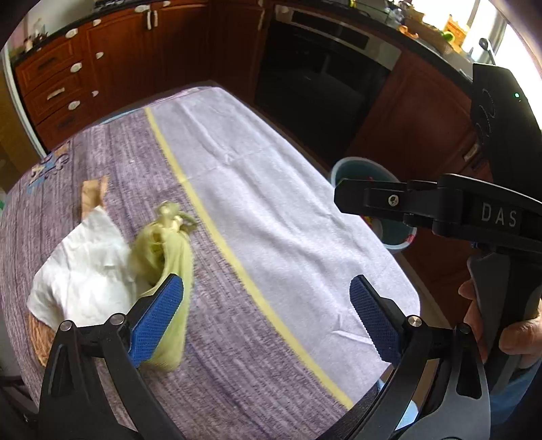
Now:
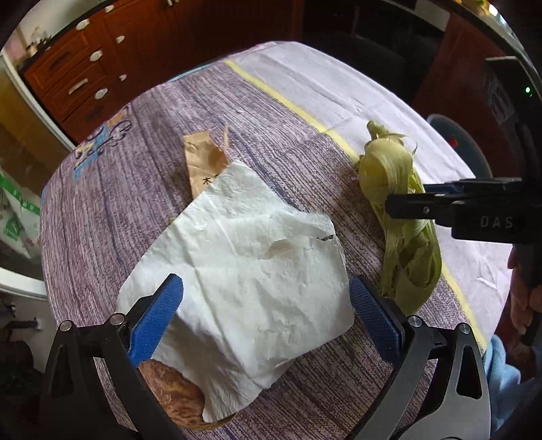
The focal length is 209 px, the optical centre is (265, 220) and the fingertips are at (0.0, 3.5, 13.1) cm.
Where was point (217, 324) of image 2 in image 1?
[66, 304]
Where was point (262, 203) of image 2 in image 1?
[110, 237]
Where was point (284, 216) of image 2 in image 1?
[116, 247]
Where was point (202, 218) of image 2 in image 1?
[77, 240]
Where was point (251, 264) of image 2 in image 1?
[93, 275]
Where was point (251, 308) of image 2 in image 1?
[83, 301]
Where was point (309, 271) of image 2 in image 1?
[114, 289]
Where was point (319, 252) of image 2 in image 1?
[121, 280]
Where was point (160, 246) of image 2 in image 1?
[56, 254]
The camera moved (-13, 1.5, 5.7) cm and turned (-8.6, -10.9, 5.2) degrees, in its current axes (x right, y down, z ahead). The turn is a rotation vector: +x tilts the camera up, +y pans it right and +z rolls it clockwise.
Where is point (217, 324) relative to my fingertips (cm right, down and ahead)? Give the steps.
Same point in image 1: (66, 304)
Lens distortion: too large to triangulate
Depth ≈ 11.1 cm
Right of the camera ≈ -2.8 cm
Down from the camera ≈ 6.2 cm
Offset = (right, down, depth) − fingertips = (-2.8, 6.2, 11.1) − (0.0, 3.5, 13.1) = (-2.8, 2.7, -2.0) cm
If I closed now, would that point be between the fingertips? no
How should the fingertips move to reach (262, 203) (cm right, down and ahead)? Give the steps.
Same point in image 1: (110, 237)
Lens distortion: too large to triangulate
Depth ≈ 15.6 cm
Right of the camera = (x − centre x) × depth / focal length = (262 − 265) × 15.6 / 209 = -0.2 cm
Down from the camera = (y − centre y) × depth / focal length = (203 − 220) × 15.6 / 209 = -1.3 cm
Offset = (right, down, depth) − fingertips = (-0.2, -1.3, 15.6) − (0.0, 3.5, 13.1) = (-0.2, -4.8, 2.5) cm
If I closed now, would that point be between the fingertips? no
